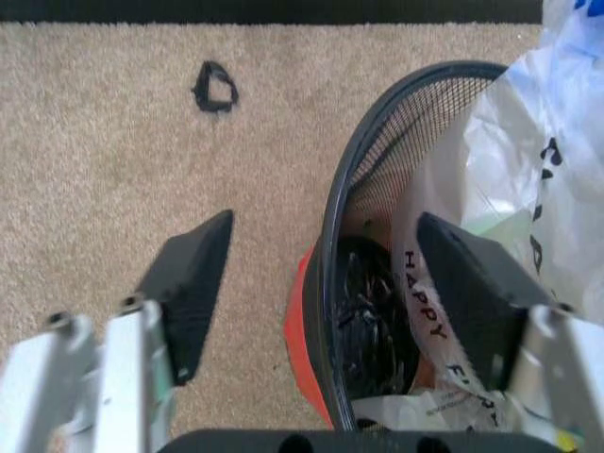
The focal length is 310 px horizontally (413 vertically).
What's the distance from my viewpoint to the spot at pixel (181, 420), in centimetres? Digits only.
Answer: 34.9
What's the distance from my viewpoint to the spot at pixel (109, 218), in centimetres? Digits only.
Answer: 38.1
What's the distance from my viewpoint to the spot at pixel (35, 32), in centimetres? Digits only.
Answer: 40.8
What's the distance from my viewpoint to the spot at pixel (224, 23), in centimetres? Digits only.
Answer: 46.6
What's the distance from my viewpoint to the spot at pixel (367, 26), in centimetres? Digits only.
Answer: 52.6
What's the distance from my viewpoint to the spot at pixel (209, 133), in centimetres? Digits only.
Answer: 43.1
